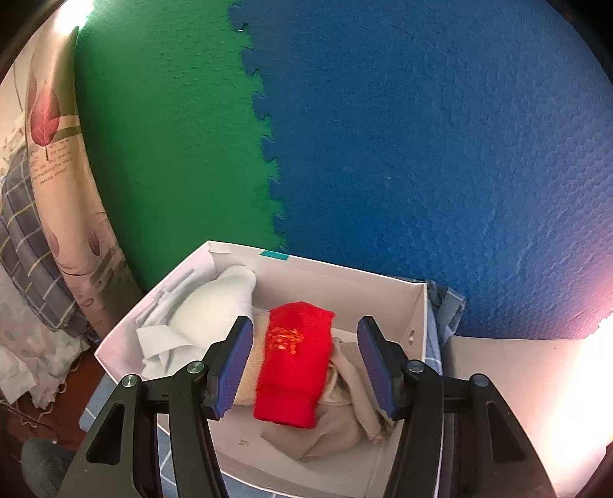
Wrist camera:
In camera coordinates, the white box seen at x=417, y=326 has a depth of 187 mm.
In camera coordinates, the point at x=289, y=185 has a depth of 363 mm.
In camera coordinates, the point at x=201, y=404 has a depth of 61 mm.
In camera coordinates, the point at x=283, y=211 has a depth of 394 mm.
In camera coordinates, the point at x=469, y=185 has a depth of 267 mm.
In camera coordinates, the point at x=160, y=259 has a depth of 577 mm.
